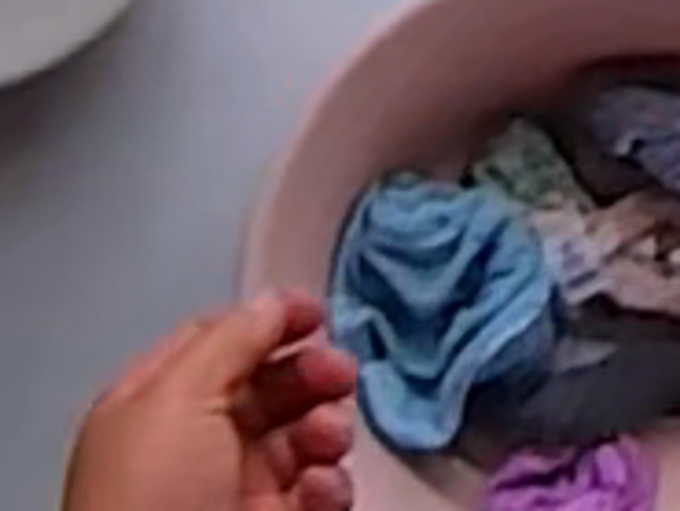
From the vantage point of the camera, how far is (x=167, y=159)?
142.0 cm

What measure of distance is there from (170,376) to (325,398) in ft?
0.18

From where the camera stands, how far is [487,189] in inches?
52.51

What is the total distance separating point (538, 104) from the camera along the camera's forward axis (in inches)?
54.10

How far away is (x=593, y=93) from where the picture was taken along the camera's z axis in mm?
1360

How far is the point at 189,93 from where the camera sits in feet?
4.67

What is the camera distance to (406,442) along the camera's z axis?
51.98 inches

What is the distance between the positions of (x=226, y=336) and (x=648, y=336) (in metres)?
0.78

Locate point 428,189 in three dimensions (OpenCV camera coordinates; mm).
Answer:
(56, -42, 1304)

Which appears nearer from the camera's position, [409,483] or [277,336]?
[277,336]

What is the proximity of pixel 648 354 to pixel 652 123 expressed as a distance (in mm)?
154

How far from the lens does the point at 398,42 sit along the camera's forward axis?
1271 mm

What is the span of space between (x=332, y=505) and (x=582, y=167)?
0.78m

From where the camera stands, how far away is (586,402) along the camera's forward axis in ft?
4.41

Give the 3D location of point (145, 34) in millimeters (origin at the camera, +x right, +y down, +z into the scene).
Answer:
(-131, -148, 1393)

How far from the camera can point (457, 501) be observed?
1.33 metres

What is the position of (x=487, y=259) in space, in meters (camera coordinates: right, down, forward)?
(0.093, 0.002, 1.298)

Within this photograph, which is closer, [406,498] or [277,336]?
[277,336]

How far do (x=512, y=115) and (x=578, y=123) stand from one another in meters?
0.05

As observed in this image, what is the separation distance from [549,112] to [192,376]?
32.63 inches
